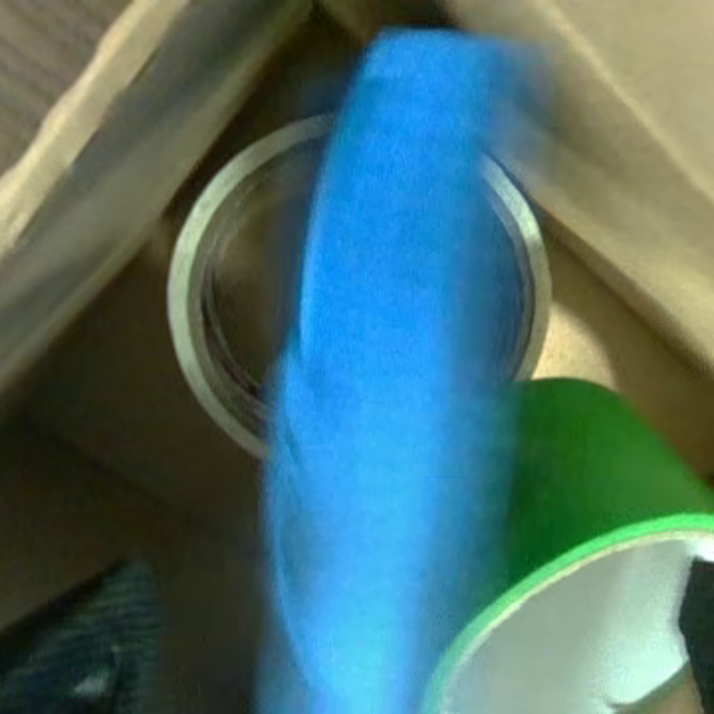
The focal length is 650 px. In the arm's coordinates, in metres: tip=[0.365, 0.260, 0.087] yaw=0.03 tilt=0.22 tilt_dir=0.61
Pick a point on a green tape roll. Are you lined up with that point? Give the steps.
Green tape roll: at (584, 562)
Where the gripper would land: (362, 379)
Gap right in the picture: about 0.036 m
Gap up in the picture: about -0.014 m
Picture right, in the arm's axes = (cos(yaw), sin(yaw)) = (cos(0.03), sin(0.03)) = (1.000, 0.030)
Picture up, in the arm's axes = (-sin(yaw), cos(yaw)) = (-0.030, 1.000)
Move = gap right * picture right + gap up * picture up = 0.036 * (1.000, 0.030) + (-0.014) * (-0.030, 1.000) = (0.036, -0.013) m
Goal = tip + move = (0.365, 0.260) + (0.036, -0.013) = (0.401, 0.247) m
Length of the move = sqrt(0.036^2 + (-0.013)^2) = 0.038 m
Lined up (within 0.02 m)? 0.038 >= 0.02, so no
